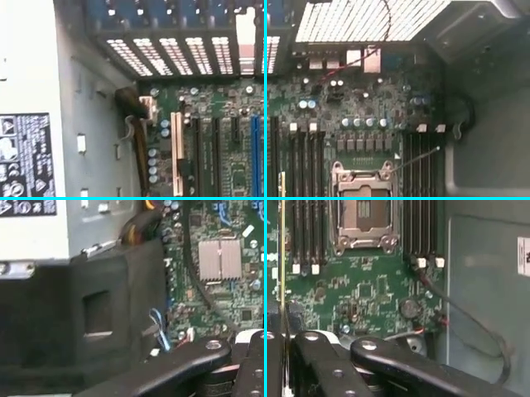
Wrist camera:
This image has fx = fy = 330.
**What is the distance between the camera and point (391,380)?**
That's 9.3 cm.

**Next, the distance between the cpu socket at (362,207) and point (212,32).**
approx 22.9 cm

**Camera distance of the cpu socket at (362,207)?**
I'd estimate 35.7 cm.

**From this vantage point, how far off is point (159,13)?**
It's roughly 23.0 cm from the lens.

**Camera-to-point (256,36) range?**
Around 25.2 cm.

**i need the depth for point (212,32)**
It's about 24.2 cm away.

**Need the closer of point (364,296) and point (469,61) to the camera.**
Going with point (469,61).

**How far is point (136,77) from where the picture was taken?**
The camera is 33.0 cm from point (136,77).

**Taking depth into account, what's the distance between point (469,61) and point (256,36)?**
Estimated: 21.1 cm.

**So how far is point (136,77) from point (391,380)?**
approx 34.1 cm

